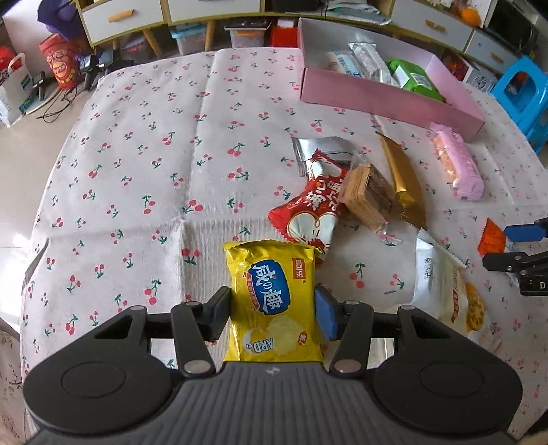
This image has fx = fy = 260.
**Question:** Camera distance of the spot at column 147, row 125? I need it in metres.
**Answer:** 0.237 m.

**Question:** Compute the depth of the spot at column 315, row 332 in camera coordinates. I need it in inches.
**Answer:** 5.1 in.

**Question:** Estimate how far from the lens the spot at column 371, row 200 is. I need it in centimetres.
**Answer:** 17.1 cm.

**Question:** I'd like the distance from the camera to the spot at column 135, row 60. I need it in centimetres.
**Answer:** 84.7 cm.

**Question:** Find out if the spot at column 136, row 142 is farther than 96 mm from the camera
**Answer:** Yes.

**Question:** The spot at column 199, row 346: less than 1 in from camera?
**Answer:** No.

